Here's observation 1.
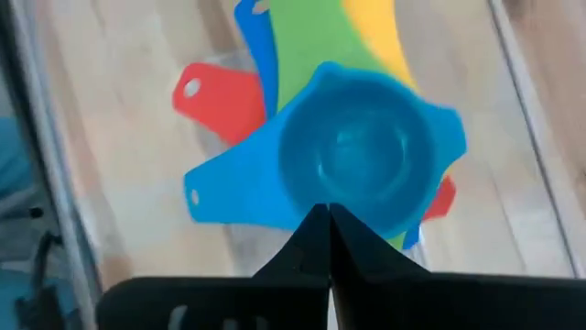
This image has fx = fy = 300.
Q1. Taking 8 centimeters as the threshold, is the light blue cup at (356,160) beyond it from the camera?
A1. yes

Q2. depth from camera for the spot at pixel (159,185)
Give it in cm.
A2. 20.1 centimeters

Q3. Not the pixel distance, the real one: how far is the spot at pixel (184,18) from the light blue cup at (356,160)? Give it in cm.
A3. 16.1 centimeters

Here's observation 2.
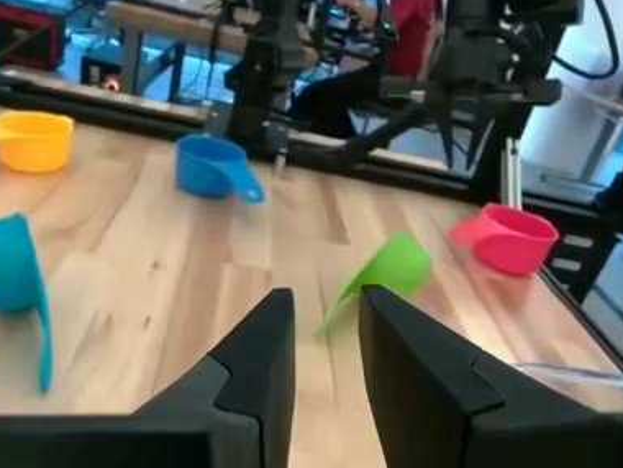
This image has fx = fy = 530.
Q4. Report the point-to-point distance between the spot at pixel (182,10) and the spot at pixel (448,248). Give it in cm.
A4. 170.0 centimeters

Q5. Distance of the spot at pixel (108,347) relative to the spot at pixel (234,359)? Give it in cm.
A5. 31.2 centimeters

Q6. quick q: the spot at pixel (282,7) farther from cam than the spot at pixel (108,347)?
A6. yes

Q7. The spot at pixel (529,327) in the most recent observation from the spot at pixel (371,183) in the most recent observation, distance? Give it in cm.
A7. 33.4 centimeters

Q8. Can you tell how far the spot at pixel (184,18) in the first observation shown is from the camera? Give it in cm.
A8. 20.4 centimeters

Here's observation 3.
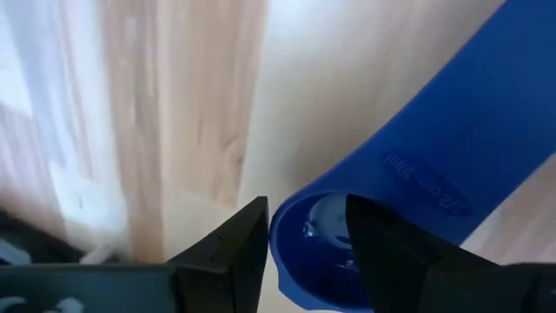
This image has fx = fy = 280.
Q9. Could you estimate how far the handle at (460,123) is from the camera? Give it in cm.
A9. 7.4 centimeters

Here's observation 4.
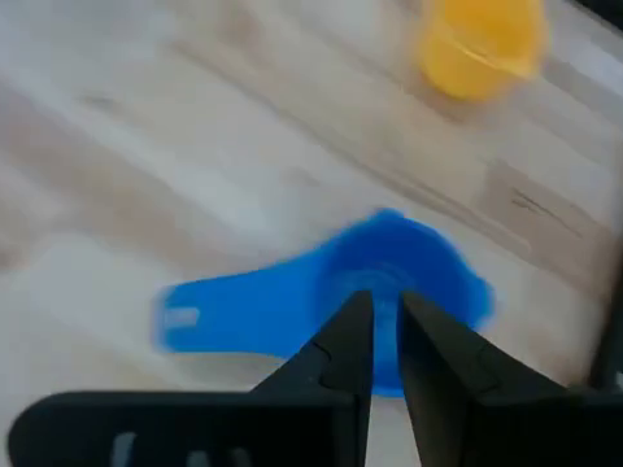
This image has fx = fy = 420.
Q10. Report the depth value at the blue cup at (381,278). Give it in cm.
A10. 19.5 centimeters

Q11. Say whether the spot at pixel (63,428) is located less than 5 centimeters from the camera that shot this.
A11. yes

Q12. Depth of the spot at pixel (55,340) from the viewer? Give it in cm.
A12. 20.5 centimeters

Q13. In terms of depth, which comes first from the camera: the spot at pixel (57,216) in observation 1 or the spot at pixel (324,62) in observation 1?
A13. the spot at pixel (324,62) in observation 1

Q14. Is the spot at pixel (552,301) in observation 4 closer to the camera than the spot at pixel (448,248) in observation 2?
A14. yes

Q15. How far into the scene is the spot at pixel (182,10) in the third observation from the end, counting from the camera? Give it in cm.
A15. 196.0 centimeters

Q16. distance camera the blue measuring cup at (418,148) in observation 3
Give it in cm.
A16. 7.9 centimeters

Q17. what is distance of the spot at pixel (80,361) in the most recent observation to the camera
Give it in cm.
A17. 20.4 centimeters

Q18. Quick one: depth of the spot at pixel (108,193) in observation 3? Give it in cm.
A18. 16.4 centimeters

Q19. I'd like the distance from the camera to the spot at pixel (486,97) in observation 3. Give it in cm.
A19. 7.1 centimeters

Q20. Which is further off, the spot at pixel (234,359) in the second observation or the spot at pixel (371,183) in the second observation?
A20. the spot at pixel (371,183) in the second observation

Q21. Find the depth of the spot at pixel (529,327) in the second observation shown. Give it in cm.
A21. 52.9 centimeters

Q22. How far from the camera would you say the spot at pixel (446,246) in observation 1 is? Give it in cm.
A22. 19.2 centimeters

